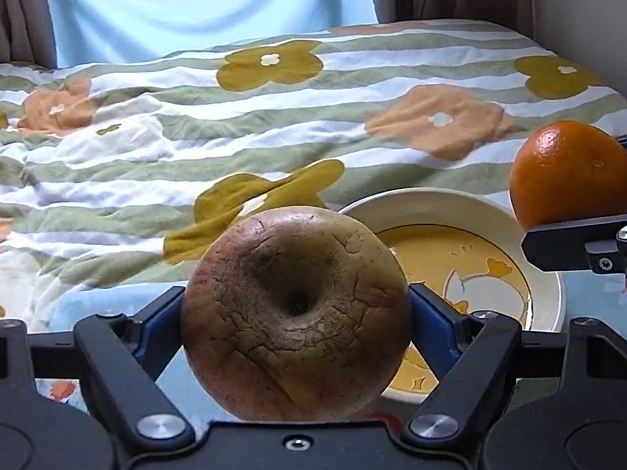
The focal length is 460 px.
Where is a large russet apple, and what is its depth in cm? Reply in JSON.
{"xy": [296, 308], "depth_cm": 12.5}
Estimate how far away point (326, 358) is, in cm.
11.3
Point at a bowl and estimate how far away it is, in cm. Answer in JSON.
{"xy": [454, 241], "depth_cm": 37.6}
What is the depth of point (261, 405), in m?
0.11
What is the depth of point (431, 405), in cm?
6.5
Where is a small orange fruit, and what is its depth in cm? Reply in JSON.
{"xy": [572, 171], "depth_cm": 14.4}
